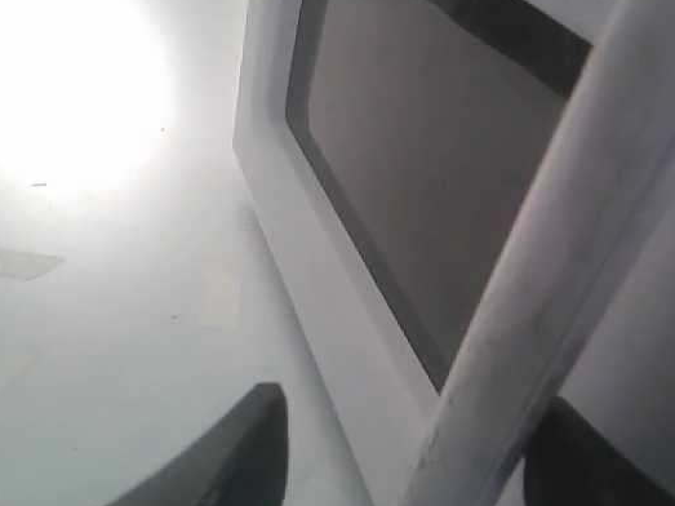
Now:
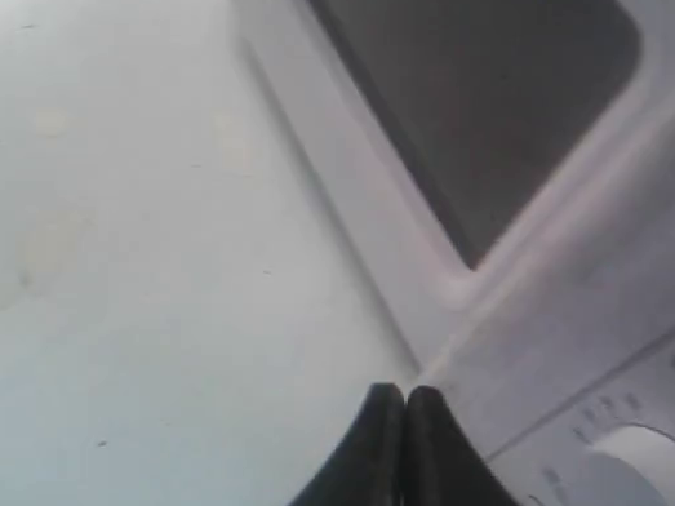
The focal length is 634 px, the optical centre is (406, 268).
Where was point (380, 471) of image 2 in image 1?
on the gripper
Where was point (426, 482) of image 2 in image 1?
on the gripper
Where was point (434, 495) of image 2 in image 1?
on the gripper
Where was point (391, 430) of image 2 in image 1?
on the gripper
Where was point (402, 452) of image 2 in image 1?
on the gripper
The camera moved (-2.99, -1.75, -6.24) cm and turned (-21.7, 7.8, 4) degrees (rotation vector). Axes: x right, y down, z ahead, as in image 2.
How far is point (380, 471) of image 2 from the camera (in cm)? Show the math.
In image 1: it moves with the camera, so can't triangulate
Depth by eye: about 8.6 cm
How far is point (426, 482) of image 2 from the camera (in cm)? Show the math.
In image 1: it moves with the camera, so can't triangulate
Depth by eye: about 8.4 cm
